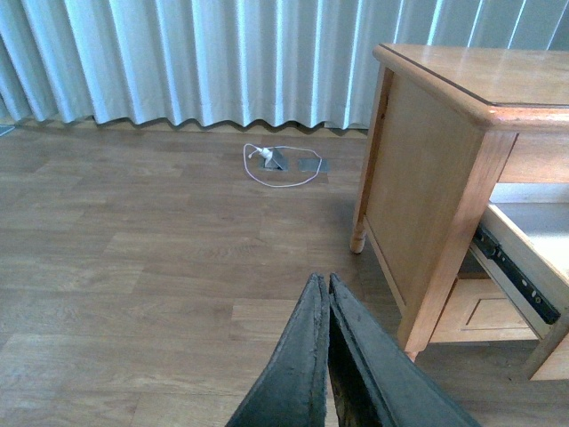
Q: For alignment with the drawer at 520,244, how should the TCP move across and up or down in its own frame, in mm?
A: 258 millimetres to the right, 154 millimetres down
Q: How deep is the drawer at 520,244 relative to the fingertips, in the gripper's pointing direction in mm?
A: about 251 millimetres
